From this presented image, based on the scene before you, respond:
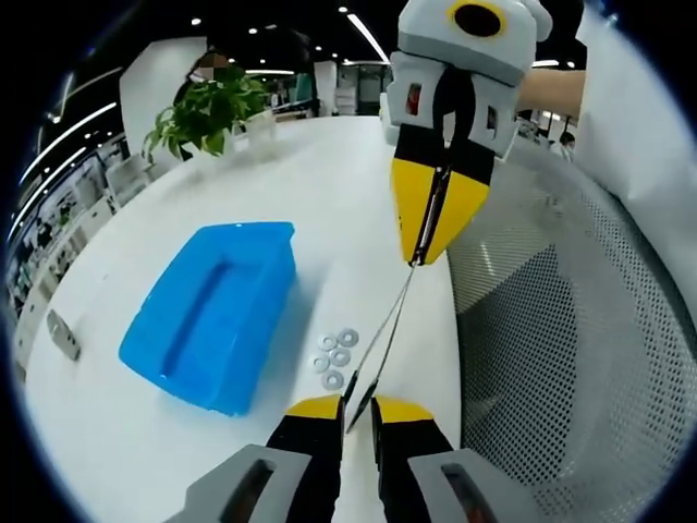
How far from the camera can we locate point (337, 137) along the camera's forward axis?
696mm

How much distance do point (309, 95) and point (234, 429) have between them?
6.239 ft

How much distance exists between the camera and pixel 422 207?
0.314 feet

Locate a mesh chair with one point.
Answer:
[546,326]

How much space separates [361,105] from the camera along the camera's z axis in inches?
166.07

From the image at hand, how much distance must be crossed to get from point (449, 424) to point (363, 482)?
0.071 metres

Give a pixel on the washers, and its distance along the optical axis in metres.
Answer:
(337,360), 0.167 metres

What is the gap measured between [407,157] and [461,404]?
16.3 cm

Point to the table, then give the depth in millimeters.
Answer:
(328,196), 350 millimeters

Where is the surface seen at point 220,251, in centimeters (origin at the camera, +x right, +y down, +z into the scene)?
(-16.0, -3.8, 22.5)

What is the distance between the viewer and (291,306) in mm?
201

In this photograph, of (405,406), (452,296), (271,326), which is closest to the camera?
(405,406)

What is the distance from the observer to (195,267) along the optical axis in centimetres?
19.7

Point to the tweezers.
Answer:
[366,401]

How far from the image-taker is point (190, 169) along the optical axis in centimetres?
63.0

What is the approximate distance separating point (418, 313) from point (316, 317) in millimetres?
89

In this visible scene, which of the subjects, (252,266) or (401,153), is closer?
(401,153)

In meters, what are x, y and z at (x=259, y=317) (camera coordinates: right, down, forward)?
(-0.073, 0.024, 0.154)

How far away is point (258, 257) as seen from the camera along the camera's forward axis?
226 mm

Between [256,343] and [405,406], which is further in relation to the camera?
[256,343]

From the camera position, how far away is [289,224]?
19.5 centimetres
